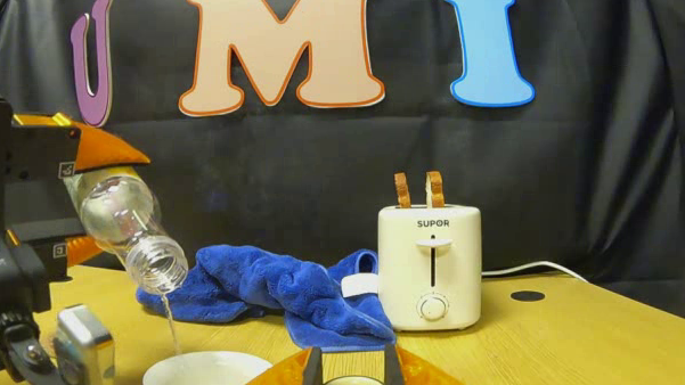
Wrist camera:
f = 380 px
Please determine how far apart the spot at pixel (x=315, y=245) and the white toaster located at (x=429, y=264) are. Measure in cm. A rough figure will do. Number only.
30
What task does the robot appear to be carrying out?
It appears to be pouring water from a clear bottle into a white dish.
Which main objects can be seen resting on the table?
A toaster, a blue cloth and a white dish
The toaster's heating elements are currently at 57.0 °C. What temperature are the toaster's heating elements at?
57.0 °C
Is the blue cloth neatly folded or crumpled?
The blue cloth is crumpled in a loose heap.
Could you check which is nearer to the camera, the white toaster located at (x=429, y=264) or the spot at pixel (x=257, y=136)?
white toaster located at (x=429, y=264)
